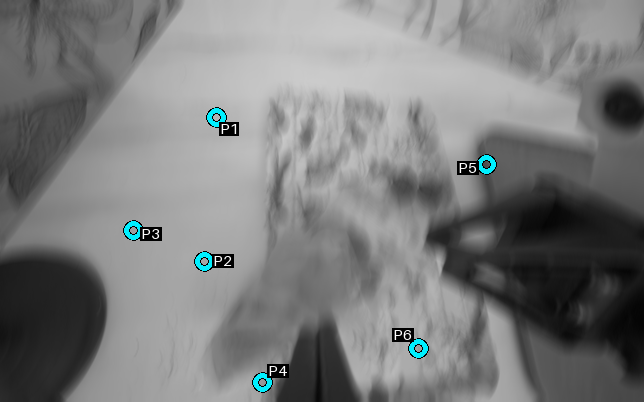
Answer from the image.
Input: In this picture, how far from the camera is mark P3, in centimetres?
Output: 20.1 centimeters.
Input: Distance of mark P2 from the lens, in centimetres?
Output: 20.3 centimeters.
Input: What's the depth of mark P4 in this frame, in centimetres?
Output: 16.9 centimeters.
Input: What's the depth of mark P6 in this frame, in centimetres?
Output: 20.8 centimeters.
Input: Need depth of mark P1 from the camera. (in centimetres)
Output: 25.3 centimeters.
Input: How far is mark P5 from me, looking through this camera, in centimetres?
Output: 28.7 centimeters.
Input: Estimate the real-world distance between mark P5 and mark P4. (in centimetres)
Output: 32.7 centimeters.
